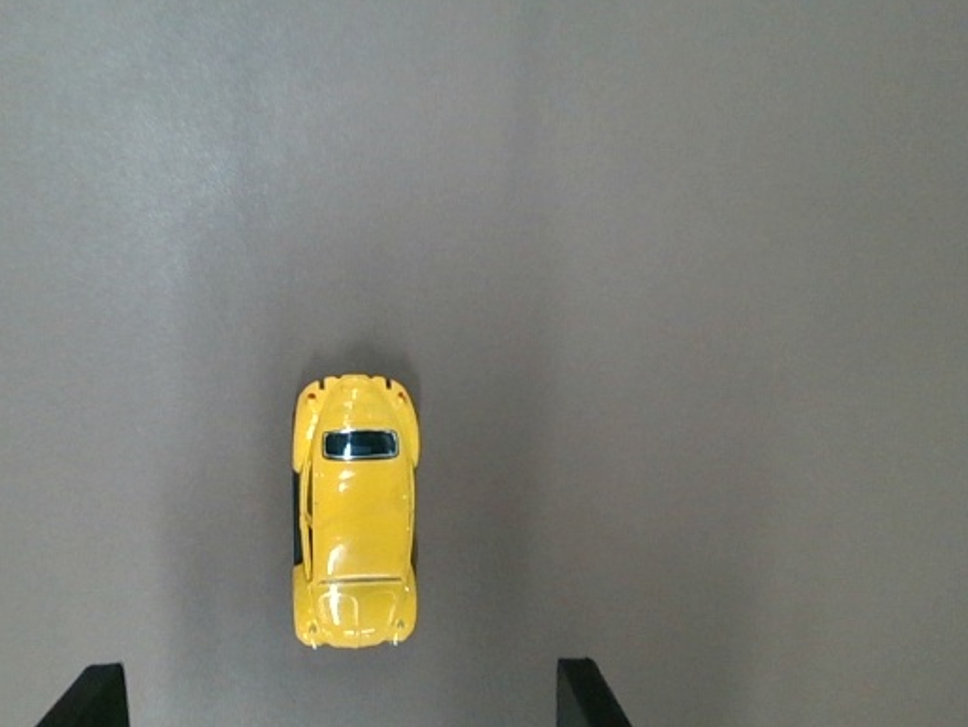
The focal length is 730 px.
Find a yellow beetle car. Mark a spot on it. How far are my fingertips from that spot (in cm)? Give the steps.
Where the fingertips would meet: pixel (344, 669), depth ≈ 16.4 cm
Yellow beetle car: pixel (356, 437), depth ≈ 25.9 cm
Ahead = object depth - fingertip depth = 25.9 - 16.4 = 9.5 cm
Right of the fingertips ≈ -0.2 cm
Down from the fingertips ≈ -4.8 cm
Distance = √(ahead² + right² + down²) = √(9.5² + (-0.2)² + (-4.8)²) = 10.6 cm
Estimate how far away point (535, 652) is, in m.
0.314
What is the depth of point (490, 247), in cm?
27.9
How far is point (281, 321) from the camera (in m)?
0.274
